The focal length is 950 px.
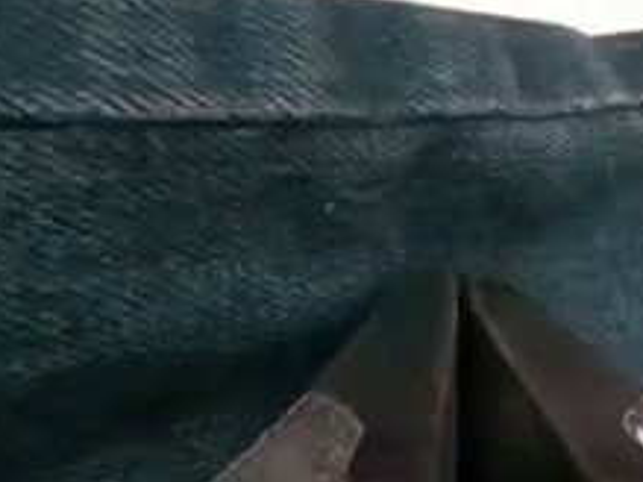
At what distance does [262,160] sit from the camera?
107 mm

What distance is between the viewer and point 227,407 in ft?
0.36

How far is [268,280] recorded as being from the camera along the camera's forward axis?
10.8 centimetres

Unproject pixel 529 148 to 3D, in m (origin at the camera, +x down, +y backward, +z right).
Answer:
(-0.012, -0.119, 0.027)

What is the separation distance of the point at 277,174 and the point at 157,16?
23 millimetres

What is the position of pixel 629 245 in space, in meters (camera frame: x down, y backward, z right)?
(0.000, -0.128, 0.042)

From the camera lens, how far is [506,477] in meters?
0.08

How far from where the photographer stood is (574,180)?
0.403ft

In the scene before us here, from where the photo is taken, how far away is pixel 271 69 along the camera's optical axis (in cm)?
10.9

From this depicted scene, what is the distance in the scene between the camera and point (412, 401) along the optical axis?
7.4cm

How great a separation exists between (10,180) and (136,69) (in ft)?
0.06

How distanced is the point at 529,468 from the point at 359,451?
0.055 feet

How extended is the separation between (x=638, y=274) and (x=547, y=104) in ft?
0.09

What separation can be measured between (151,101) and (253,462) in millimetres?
51

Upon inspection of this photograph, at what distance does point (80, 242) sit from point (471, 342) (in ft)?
0.14

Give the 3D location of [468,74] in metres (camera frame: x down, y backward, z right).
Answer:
(-0.021, -0.118, 0.019)

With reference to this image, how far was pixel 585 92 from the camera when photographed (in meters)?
0.12

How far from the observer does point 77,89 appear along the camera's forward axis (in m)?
0.10
